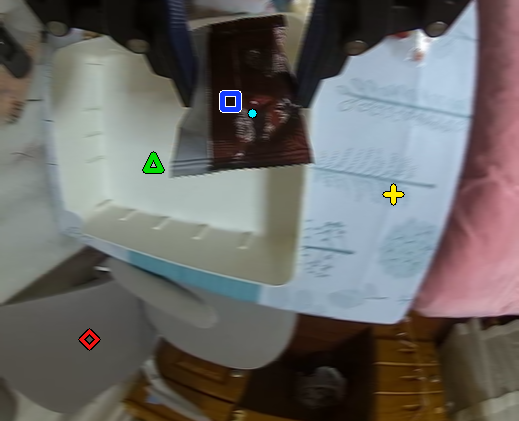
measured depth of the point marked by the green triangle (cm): 35
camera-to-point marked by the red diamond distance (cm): 54
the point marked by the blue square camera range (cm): 11
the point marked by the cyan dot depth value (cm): 10
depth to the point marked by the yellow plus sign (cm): 29
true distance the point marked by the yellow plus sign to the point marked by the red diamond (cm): 70
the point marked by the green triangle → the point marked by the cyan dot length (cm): 29
